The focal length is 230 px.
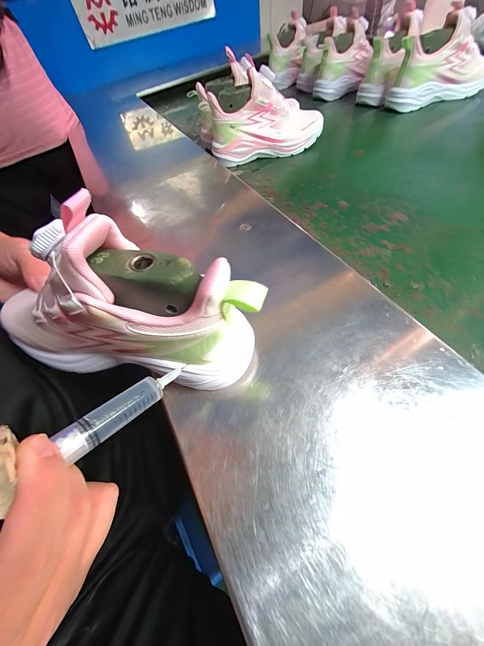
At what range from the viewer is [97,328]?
15.5cm

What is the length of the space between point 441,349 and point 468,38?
68.4 cm

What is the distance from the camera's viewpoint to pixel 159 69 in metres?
0.87

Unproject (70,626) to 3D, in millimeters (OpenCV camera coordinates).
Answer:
(-153, 272, 210)

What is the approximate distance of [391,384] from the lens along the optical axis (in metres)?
0.19

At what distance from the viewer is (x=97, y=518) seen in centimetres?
12.3

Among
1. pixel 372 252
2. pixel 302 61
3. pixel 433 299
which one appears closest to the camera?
pixel 433 299

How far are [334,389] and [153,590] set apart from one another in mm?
270

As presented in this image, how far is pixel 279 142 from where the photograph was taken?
1.517 ft

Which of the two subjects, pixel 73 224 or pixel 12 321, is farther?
pixel 12 321

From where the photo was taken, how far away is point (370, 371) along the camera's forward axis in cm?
19.6

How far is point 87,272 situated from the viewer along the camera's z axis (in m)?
0.13

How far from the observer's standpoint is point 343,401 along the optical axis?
7.34 inches

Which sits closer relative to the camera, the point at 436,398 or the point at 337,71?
the point at 436,398

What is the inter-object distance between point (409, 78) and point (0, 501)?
2.644ft

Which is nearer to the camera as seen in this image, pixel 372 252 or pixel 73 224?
pixel 73 224

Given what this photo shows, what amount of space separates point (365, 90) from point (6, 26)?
787mm

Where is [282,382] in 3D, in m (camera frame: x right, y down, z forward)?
(0.035, 0.051, 0.201)

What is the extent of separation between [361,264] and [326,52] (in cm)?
66.2

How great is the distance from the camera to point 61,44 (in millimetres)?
780

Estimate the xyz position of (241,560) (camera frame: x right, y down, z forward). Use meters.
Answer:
(-0.001, 0.156, 0.155)

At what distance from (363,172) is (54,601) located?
1.898 feet

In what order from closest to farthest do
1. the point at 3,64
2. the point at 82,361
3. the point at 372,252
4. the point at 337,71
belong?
the point at 82,361
the point at 372,252
the point at 3,64
the point at 337,71
